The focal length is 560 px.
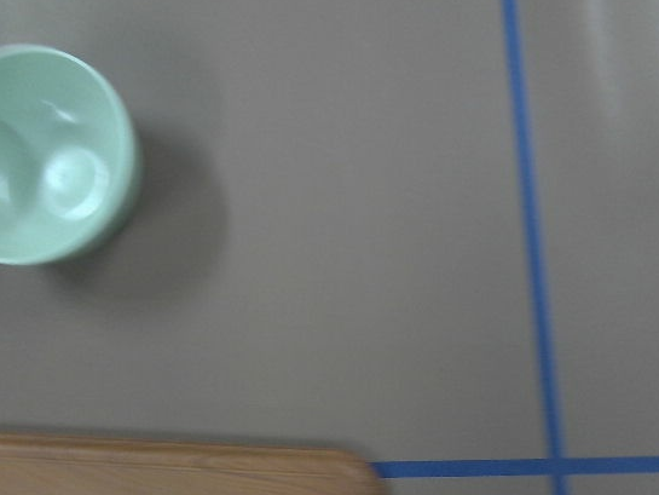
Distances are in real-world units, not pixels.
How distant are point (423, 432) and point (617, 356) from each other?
0.133 meters

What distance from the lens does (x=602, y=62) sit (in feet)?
1.272

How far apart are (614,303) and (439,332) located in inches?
4.51

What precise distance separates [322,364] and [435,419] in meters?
0.080

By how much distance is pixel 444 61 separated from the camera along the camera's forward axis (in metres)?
0.397

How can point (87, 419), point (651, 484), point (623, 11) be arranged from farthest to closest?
1. point (623, 11)
2. point (87, 419)
3. point (651, 484)

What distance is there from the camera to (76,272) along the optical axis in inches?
15.31

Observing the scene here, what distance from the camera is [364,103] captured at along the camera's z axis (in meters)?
0.396

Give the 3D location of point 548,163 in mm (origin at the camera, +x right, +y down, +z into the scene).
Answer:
(148, -56, 377)

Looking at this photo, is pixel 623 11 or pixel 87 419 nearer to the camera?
pixel 87 419

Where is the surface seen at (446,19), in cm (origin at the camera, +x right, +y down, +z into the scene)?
(8.3, -16.1, 40.3)

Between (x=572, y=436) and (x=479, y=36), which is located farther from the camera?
(x=479, y=36)

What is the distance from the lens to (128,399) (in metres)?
0.370

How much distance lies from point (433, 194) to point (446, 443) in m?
0.163

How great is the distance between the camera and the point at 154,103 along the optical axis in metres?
0.408

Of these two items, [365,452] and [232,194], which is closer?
[365,452]

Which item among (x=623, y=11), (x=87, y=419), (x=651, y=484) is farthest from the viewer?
(x=623, y=11)

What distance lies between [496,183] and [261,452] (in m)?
0.234

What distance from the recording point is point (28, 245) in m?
0.369

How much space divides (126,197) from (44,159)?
3.08 inches

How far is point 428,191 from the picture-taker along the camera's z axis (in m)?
0.380

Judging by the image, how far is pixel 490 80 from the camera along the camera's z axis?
1.286ft

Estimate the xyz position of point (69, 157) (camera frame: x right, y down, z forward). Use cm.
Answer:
(-17.6, -6.1, 39.0)
